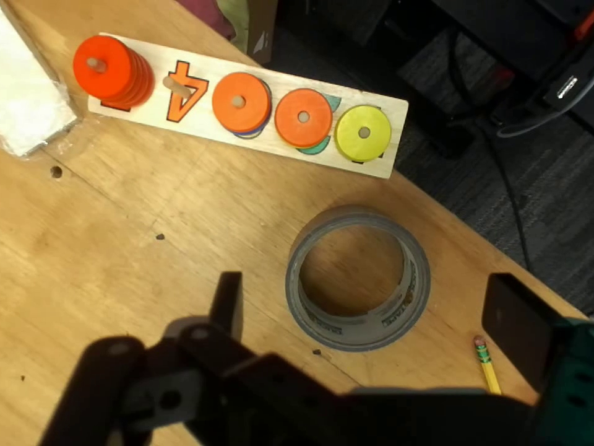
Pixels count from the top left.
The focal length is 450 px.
> Along the viewing direction, how far away is the spot at (75, 197) in millimetres?
333
> is the spot at (111, 308) nearer to camera compared to the spot at (102, 371)
no
> Guess how far the spot at (399, 120) is from the lens. In millimetres, please.
307
> In this photo, does the spot at (536, 45) lie less than 200 mm from the point the shot was taken from?
no
> Distance of the spot at (199, 392) from the lens in millimetres?
114
> Report the depth value at the spot at (367, 212). In millimetres, please.
289
> Determine the distance from the spot at (399, 120) to the spot at (199, 392). In millimetres, please.
242
